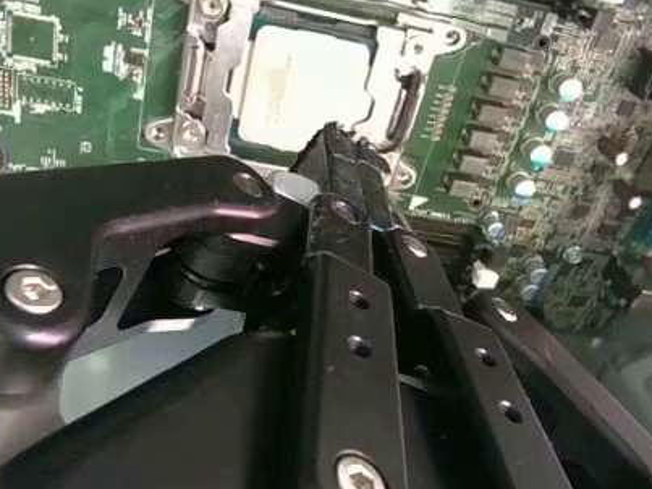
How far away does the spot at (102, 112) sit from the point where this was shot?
Around 8.8 in.

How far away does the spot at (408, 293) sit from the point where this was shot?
Around 4.3 in.

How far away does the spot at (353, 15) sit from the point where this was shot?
Around 8.2 in.

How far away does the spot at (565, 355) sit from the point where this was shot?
Around 4.6 in.

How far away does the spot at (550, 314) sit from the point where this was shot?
Around 11.6 in.

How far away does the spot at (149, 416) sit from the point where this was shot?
Around 2.6 in.

